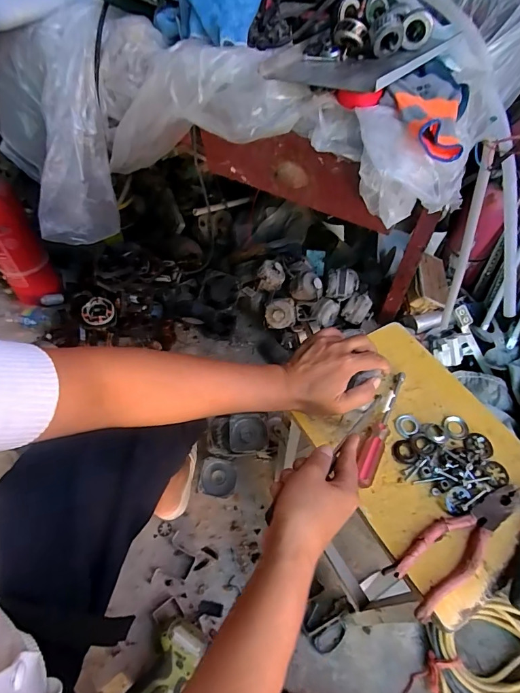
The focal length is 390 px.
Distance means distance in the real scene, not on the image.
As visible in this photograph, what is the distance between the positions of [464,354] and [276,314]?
1.686 ft

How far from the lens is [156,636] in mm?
709

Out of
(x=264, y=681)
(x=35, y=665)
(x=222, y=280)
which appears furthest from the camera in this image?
(x=222, y=280)

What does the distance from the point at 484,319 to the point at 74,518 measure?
1.041 meters

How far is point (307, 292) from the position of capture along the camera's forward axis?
3.463 ft

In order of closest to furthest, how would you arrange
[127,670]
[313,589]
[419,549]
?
[419,549] → [127,670] → [313,589]

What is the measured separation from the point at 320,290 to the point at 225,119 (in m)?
0.600

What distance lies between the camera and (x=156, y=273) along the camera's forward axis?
3.524ft

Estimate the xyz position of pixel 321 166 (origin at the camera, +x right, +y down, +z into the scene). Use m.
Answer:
(0.088, -0.257, 0.554)

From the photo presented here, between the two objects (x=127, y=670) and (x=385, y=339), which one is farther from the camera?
(x=127, y=670)

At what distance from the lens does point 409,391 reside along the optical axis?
54.6cm

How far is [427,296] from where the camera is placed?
1.022 m

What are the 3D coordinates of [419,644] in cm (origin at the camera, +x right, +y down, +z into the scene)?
(29.8, 55.5, 72.3)

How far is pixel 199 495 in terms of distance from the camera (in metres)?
0.867

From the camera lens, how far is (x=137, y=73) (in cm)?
55.9

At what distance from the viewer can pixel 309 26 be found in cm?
54.1

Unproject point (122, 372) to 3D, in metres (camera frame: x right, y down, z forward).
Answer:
(-0.125, 0.023, 0.352)

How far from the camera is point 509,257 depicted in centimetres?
65.4

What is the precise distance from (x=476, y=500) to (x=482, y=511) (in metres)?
0.011

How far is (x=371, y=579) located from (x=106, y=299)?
35.32 inches

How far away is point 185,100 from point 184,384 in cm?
41.4

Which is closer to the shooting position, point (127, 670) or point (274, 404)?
point (274, 404)

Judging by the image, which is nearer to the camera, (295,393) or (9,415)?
(9,415)
